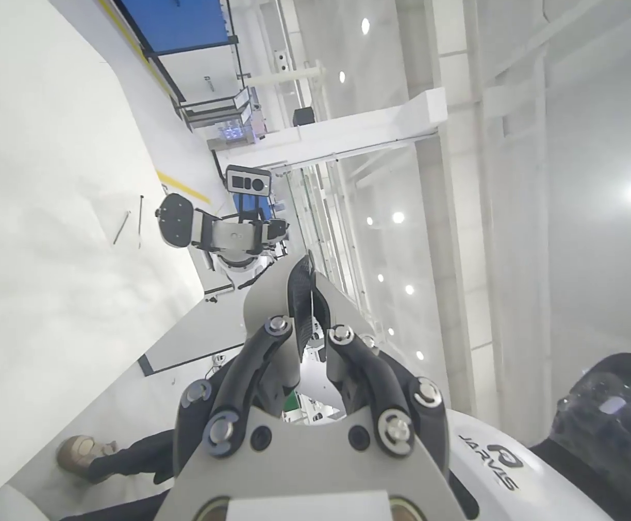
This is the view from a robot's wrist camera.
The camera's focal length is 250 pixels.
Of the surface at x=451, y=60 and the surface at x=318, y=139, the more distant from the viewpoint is the surface at x=318, y=139.
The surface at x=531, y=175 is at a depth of 255 centimetres.
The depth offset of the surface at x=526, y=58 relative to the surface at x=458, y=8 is -38 centimetres.
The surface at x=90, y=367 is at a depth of 26 centimetres.
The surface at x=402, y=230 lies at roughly 417 centimetres from the camera.
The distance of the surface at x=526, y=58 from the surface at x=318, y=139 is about 240 centimetres.
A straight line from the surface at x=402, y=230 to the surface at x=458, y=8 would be 277 centimetres long.
